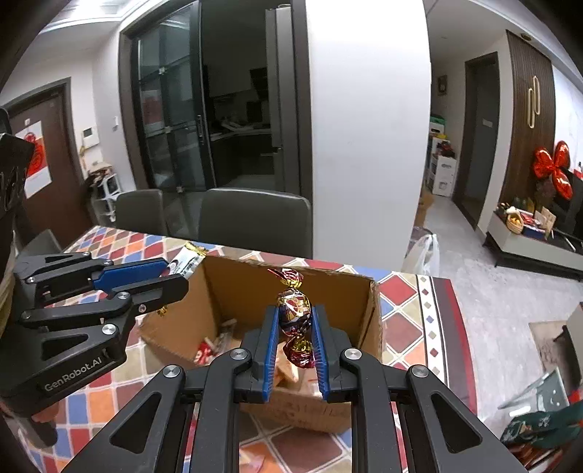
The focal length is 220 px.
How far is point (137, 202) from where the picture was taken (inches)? It's about 29in away.
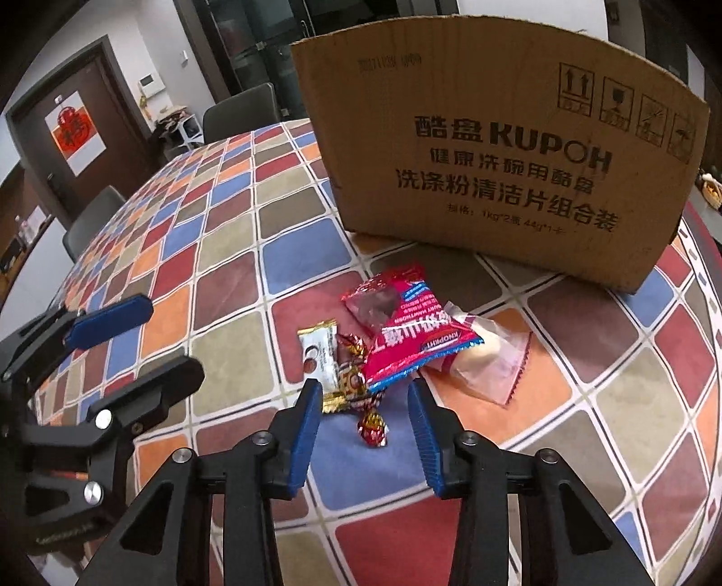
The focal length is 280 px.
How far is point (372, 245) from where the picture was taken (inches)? It's about 8in away.
